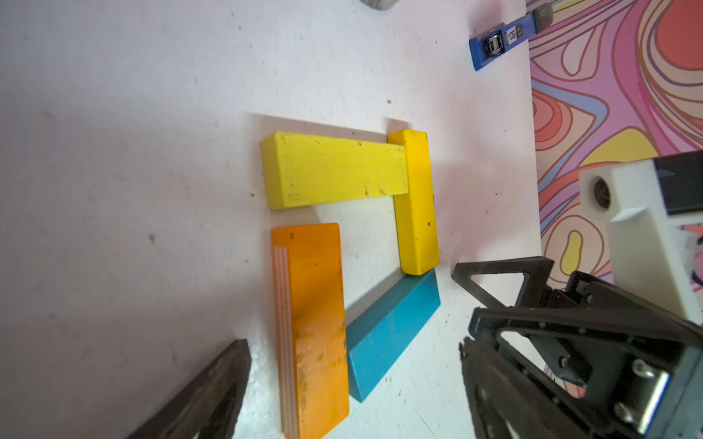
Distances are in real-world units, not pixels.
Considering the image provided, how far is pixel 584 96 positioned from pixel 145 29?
0.69 meters

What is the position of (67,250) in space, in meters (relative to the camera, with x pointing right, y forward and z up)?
(-0.077, 0.066, -0.009)

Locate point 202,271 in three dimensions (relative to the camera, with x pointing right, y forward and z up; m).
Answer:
(-0.054, 0.088, -0.019)

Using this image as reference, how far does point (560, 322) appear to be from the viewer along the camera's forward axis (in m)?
0.12

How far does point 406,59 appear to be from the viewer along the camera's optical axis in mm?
181

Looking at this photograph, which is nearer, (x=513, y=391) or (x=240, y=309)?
(x=513, y=391)

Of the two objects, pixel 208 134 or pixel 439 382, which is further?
pixel 439 382

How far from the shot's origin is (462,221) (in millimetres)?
242

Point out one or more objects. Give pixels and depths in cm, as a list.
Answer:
- teal bar (391, 330): 14.1 cm
- orange bar (316, 322): 10.7 cm
- side yellow bar (414, 205): 16.1 cm

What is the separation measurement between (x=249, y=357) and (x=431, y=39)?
249 millimetres

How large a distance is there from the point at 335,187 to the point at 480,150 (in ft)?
0.78

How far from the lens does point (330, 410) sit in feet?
0.36

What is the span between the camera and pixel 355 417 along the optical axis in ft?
0.44

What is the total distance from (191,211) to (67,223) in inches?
1.13

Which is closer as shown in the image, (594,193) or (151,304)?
(151,304)

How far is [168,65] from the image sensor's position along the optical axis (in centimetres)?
8.2

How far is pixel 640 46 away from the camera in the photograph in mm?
436

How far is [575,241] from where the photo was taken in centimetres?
51.9
